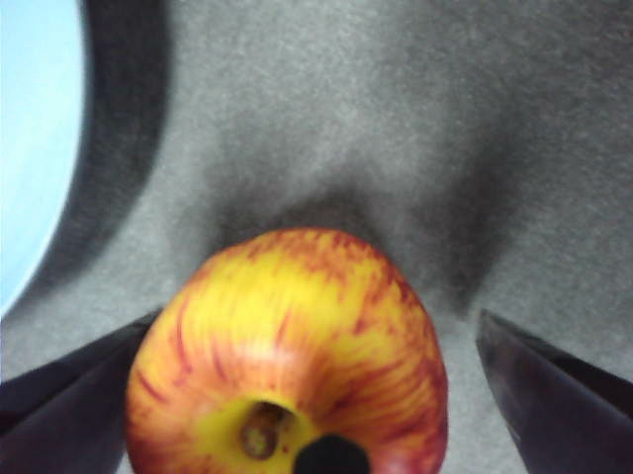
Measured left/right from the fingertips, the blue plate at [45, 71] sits 3 in to the left.
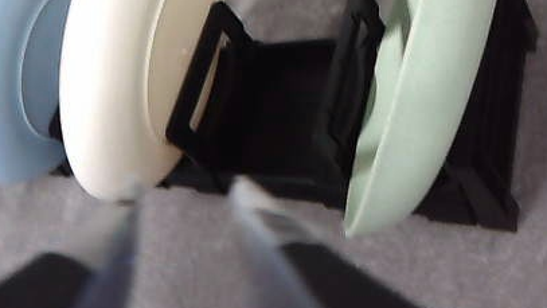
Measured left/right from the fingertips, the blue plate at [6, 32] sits 4 in to the left.
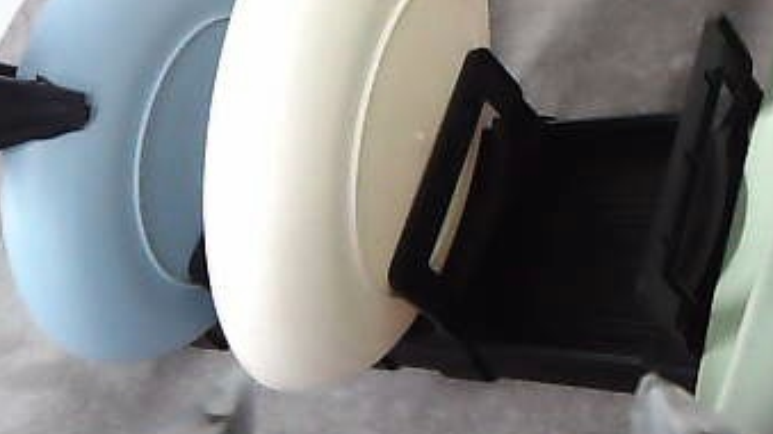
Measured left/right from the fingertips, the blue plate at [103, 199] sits 5 in to the left.
